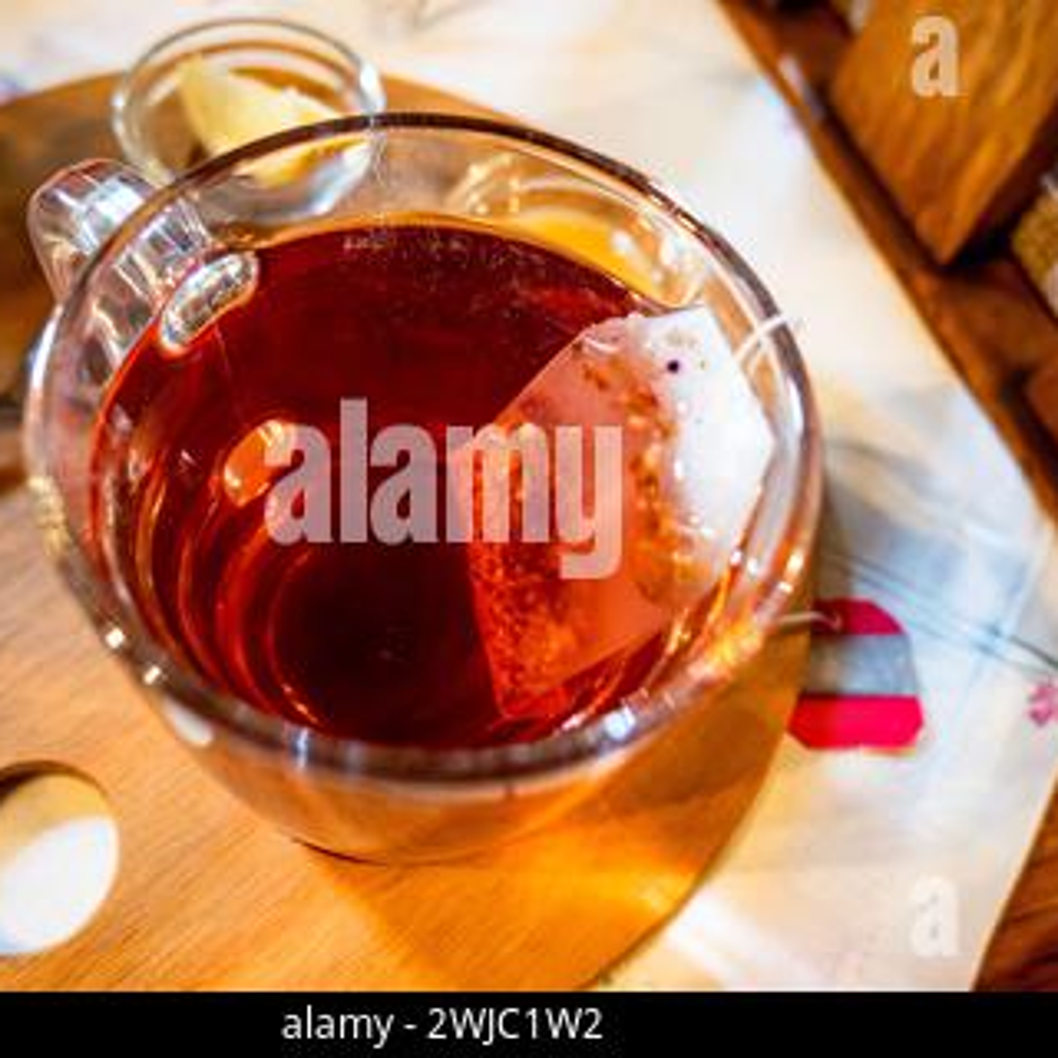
| depth to the tea bag seen at [623, 497] | 23.1 cm |
| the glass teacup seen at [180, 345] or point [947, 504] farther away | point [947, 504] |
| range to the red tea seen at [338, 593] | 24.8 cm |
| the glass cup handle seen at [81, 216] distance from viewpoint | 23.0 cm |
| point [811, 738] depth from viewpoint | 26.4 cm |
| range to point [560, 573] | 23.3 cm |
| measured depth of point [583, 484] | 23.6 cm |
| measured distance the tea bag seen at [623, 497] to the glass teacup seen at [180, 345] | 5.7 cm |
